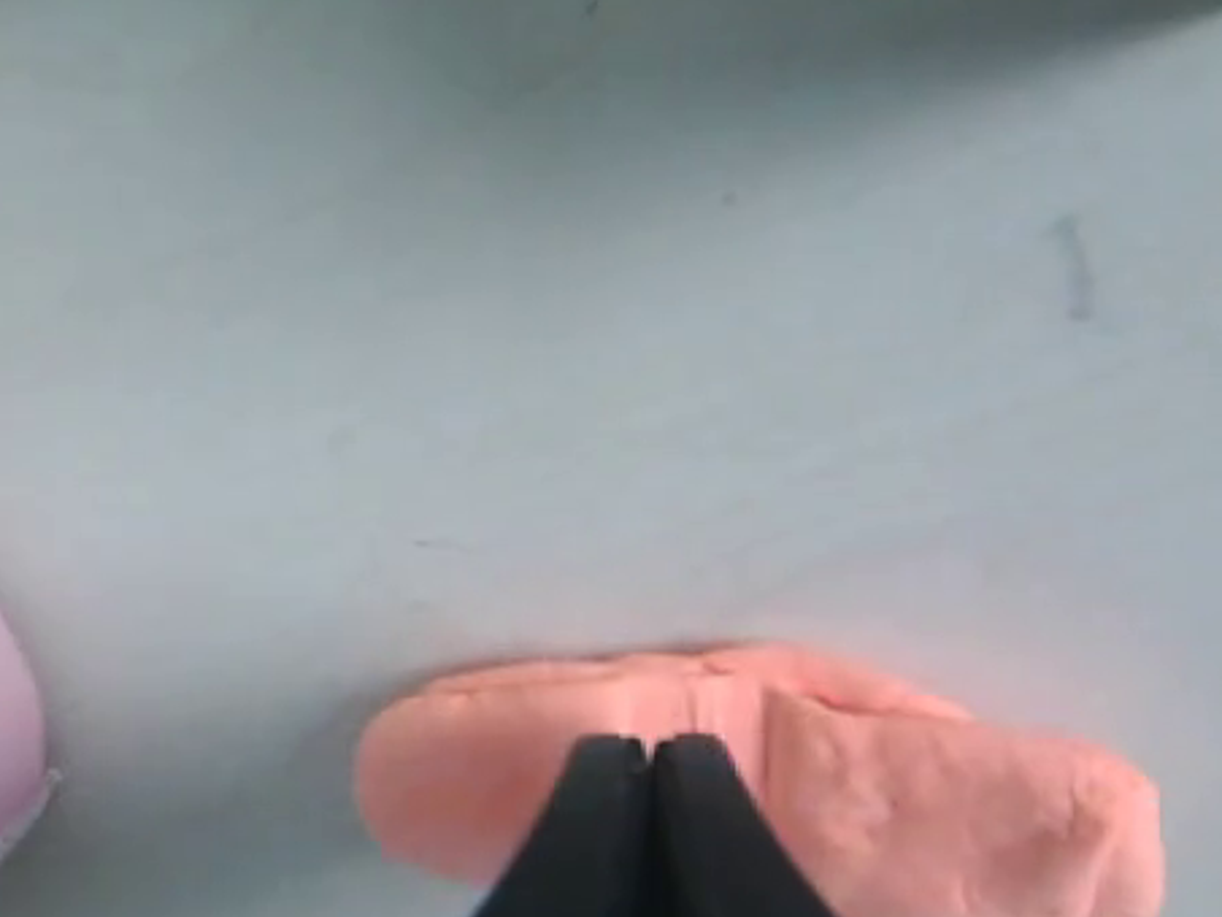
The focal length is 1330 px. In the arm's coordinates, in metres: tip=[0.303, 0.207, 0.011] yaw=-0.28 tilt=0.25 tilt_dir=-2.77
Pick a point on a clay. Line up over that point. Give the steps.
Clay: pixel (942, 818)
Where the gripper would land: (683, 718)
Gap right in the image ≈ 0.026 m
Gap up in the image ≈ -0.002 m
Image right, in the arm's axes = (cos(yaw), sin(yaw)) = (cos(-0.28), sin(-0.28)) = (0.961, -0.276)
Image up, in the arm's axes = (-sin(yaw), cos(yaw)) = (0.276, 0.961)
Move = gap right × image right + gap up × image up = 0.026 × (0.961, -0.276) + (-0.002) × (0.276, 0.961) = (0.024, -0.009) m
New position = tip + move = (0.303, 0.207) + (0.024, -0.009) = (0.327, 0.198) m
Distance to move = √(0.024² + (-0.009)²) = 0.026 m
Lined up before moving (within 0.02 m)? 0.026 ≥ 0.02, so no
